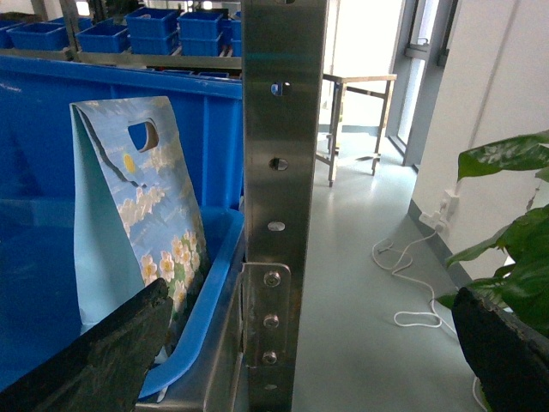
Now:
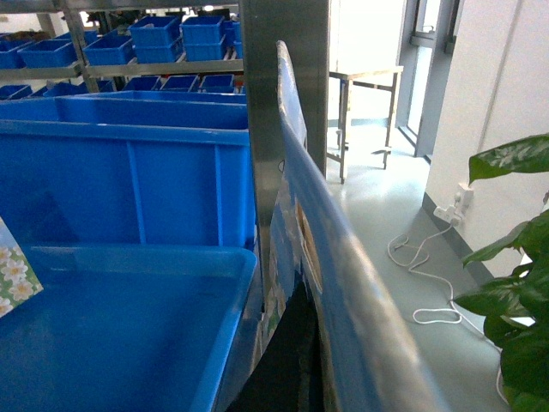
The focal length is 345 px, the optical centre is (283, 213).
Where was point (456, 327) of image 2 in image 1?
[436, 331]
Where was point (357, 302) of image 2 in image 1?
on the gripper
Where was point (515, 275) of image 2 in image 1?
[498, 277]
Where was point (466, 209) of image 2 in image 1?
[451, 215]
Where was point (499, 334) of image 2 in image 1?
hidden
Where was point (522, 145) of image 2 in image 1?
[511, 143]
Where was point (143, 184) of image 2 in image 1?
hidden
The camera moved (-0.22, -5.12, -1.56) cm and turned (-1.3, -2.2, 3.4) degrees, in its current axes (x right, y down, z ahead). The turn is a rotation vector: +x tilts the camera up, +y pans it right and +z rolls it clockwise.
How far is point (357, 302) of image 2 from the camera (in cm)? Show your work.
Same point in image 1: it moves with the camera, so can't triangulate
Depth: about 6.2 cm
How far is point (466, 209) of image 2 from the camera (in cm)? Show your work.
Same point in image 1: (451, 215)
Lens distortion: small
Corrected for the turn = (451, 215) rotated by (1.3, 2.2, -3.4) degrees = (467, 197)
Disparity in y = 197 - 209 = -12 px
Pixels from centre = 197 - 213 = -16 px
Depth = (focal length * move down - pixels from centre * move ahead) / disparity = (345 * (-5.12) - (-16) * (-1.56)) / (-12) = (-1766.4 - 24.96) / (-12) = -1791.36 / (-12) = 149.3 cm
